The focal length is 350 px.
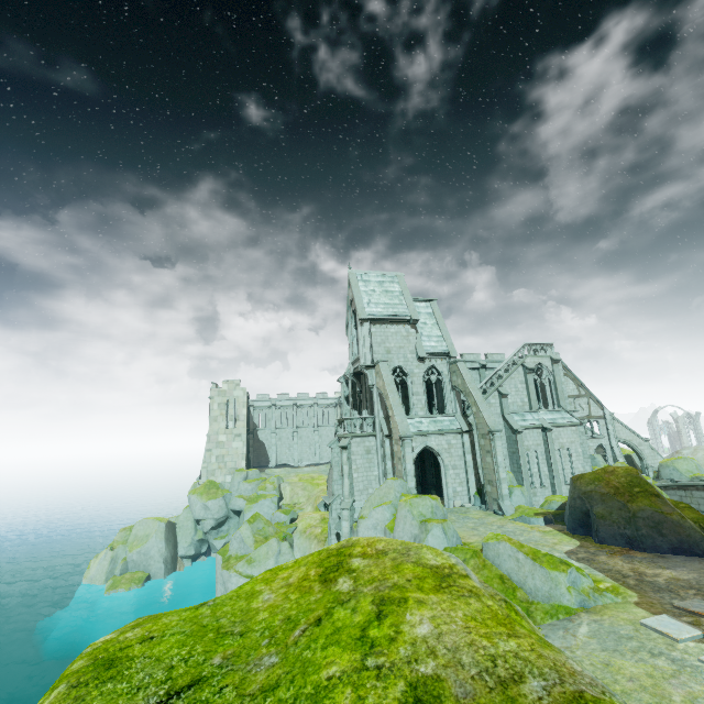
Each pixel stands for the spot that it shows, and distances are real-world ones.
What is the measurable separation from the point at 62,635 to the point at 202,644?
4691 cm

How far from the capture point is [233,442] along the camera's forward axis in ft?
154

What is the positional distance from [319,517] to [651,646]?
2613cm

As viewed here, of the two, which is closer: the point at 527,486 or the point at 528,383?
the point at 527,486

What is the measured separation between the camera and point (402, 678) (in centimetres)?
112

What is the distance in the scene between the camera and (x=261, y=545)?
27047 mm

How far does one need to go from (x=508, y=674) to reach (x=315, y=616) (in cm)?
73

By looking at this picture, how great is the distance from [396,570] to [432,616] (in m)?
0.33

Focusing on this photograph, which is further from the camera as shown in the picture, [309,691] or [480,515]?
[480,515]

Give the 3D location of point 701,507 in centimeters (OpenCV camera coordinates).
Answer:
(2696, 1202, 2717)

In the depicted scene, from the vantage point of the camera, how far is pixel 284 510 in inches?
1383

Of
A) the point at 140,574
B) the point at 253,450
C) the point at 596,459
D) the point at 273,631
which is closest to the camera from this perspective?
the point at 273,631

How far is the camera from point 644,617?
416 inches

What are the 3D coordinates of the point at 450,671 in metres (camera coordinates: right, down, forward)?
(0.32, 1.03, 1.14)

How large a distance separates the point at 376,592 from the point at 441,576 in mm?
324

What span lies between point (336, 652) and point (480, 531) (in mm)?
23000

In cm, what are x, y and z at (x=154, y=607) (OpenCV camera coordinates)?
(-1911, 2475, 3406)

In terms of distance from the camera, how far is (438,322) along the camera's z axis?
109ft

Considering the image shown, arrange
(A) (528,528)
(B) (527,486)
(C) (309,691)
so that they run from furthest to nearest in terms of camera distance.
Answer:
(B) (527,486), (A) (528,528), (C) (309,691)

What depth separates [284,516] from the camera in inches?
1359

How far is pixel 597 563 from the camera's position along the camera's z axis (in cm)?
1520

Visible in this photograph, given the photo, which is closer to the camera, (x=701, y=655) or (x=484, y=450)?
(x=701, y=655)

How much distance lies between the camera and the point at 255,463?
58906 millimetres
